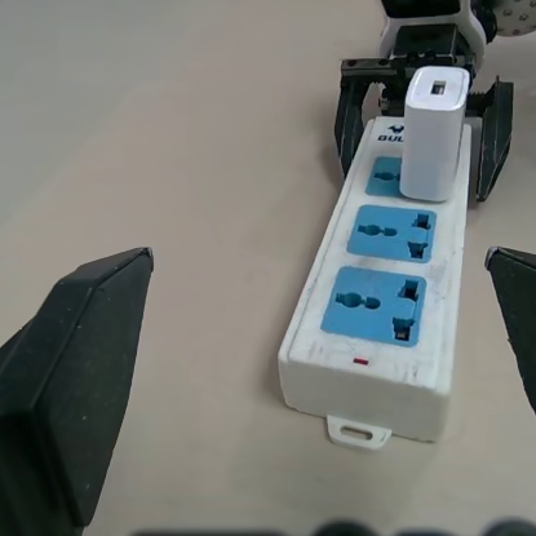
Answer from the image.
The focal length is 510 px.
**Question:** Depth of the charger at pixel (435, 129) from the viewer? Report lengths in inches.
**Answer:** approx. 8.2 in

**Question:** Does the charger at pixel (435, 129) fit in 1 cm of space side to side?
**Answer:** no

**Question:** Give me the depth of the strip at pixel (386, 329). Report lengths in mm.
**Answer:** approx. 182 mm

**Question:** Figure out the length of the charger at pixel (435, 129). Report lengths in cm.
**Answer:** approx. 6.0 cm

